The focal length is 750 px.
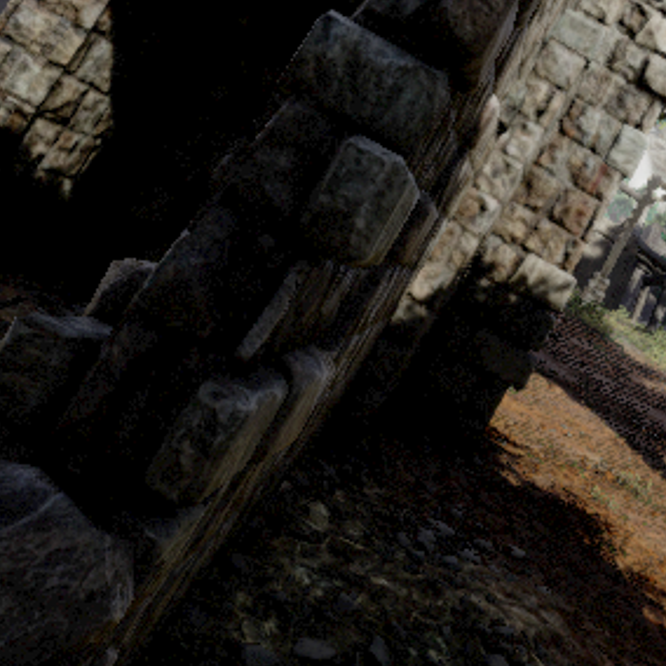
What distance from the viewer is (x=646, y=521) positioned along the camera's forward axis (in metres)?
7.46

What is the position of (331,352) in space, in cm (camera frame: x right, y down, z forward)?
(3, 7, 355)

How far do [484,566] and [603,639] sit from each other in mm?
909

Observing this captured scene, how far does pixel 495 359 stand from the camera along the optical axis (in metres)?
7.33

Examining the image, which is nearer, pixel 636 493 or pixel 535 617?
pixel 535 617

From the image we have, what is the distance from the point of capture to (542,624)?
16.3 ft

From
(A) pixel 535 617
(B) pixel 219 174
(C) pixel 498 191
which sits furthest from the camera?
(B) pixel 219 174

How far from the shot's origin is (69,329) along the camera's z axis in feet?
8.43

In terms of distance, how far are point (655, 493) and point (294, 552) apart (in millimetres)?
5432

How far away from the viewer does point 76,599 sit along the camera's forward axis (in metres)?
2.13

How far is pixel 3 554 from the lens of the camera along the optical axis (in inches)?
79.0

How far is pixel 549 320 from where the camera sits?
7.20m

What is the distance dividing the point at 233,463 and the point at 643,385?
13.7m

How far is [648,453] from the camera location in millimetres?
10222

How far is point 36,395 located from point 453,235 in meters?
4.09

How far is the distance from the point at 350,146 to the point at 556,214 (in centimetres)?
532

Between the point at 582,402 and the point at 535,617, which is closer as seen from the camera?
the point at 535,617

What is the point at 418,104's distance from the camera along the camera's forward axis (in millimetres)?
2481

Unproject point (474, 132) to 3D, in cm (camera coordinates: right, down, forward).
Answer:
(87, -123, 442)

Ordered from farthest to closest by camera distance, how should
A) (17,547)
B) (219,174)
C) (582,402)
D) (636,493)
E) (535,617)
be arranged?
(582,402) → (636,493) → (219,174) → (535,617) → (17,547)

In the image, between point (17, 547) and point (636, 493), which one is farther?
point (636, 493)

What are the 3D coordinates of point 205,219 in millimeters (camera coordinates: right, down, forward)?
(-380, -374, 2482)

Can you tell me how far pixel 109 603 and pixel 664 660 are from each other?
4.34 meters
